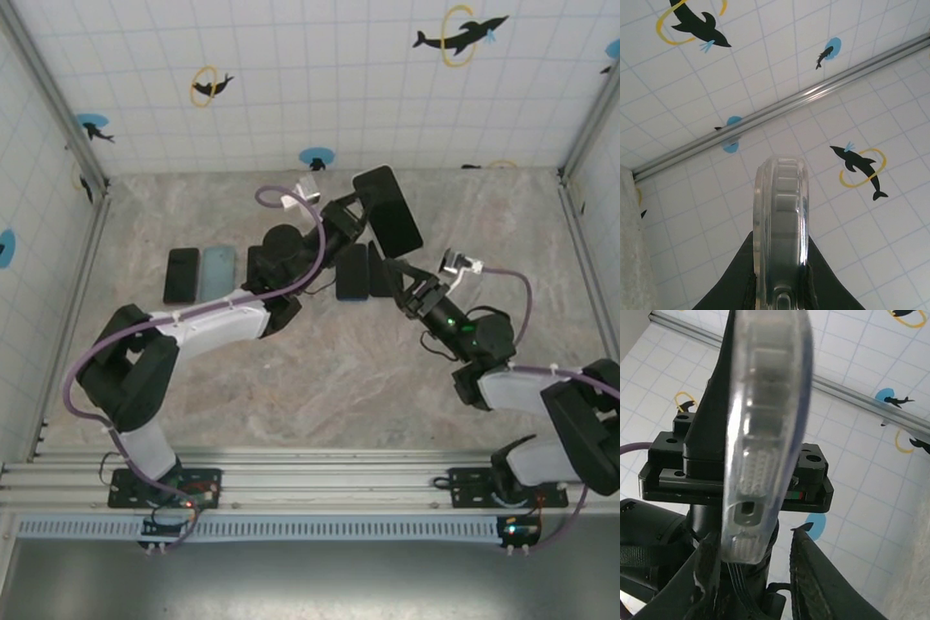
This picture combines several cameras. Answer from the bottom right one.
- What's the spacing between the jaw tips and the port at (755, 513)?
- Around 26 mm
